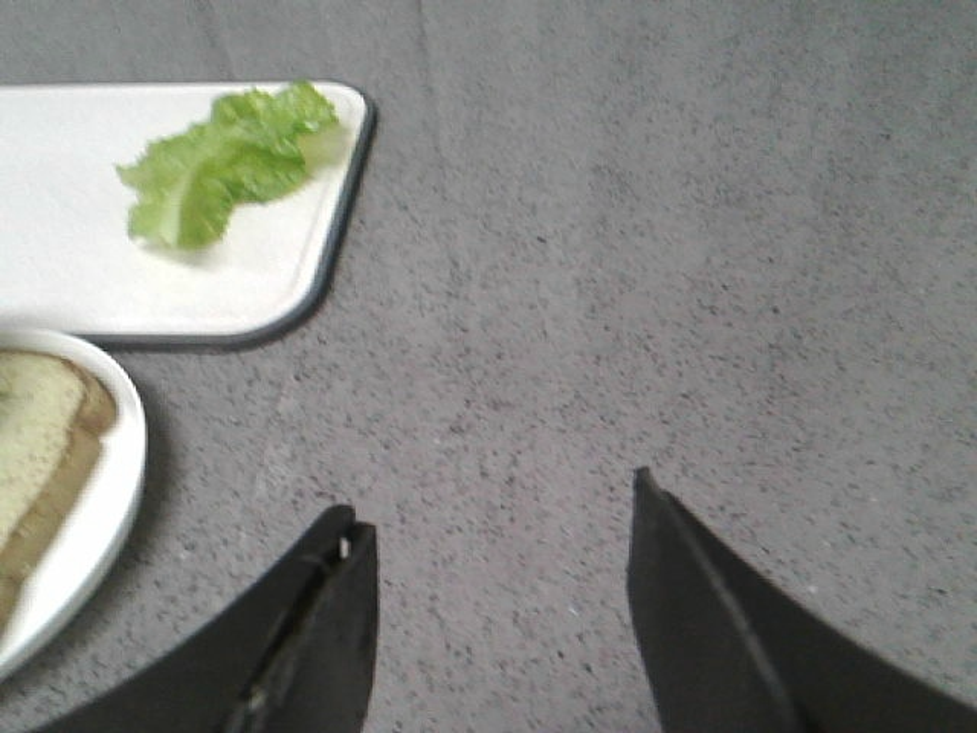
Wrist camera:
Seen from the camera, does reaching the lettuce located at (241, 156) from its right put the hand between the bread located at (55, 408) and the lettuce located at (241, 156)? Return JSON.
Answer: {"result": "no"}
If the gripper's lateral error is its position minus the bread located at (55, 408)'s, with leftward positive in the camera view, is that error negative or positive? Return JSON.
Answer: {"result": "negative"}
